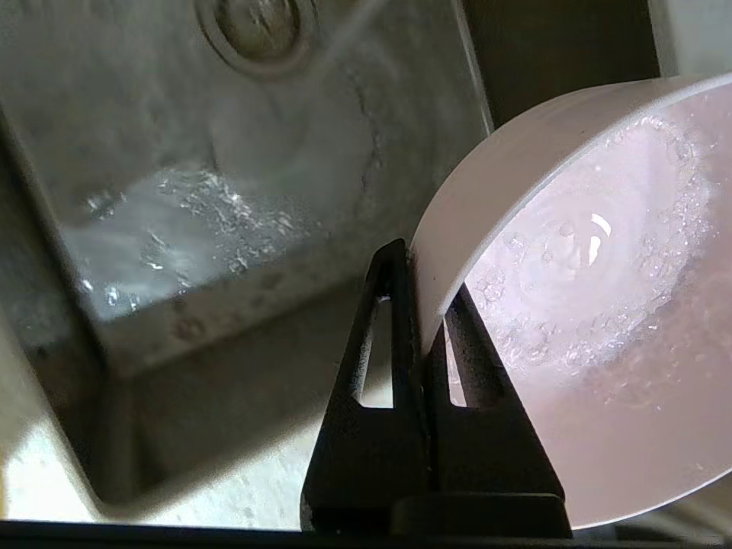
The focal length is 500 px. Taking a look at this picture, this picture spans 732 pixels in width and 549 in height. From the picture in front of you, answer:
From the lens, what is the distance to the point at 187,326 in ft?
1.478

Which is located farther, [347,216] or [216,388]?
[347,216]

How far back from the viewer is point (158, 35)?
0.438 meters

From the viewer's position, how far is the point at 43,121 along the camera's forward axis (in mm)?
399

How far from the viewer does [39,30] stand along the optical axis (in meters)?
0.395

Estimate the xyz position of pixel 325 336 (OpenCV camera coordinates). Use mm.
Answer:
(-32, 49, 393)

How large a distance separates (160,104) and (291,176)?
0.442 feet

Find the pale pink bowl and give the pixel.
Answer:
[641, 305]

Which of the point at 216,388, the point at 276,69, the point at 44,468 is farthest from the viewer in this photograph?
the point at 276,69

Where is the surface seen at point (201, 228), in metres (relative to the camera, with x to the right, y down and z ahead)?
(-0.152, -0.043, 0.458)

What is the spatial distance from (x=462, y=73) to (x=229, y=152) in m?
0.295

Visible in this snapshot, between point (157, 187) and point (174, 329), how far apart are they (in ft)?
0.422

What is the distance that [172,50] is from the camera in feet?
1.458

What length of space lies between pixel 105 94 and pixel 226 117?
0.335 ft

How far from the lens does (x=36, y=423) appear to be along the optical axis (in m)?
0.224

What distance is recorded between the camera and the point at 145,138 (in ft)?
1.427

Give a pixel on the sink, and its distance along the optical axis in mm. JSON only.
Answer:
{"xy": [176, 190], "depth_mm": 447}

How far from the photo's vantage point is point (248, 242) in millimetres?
477
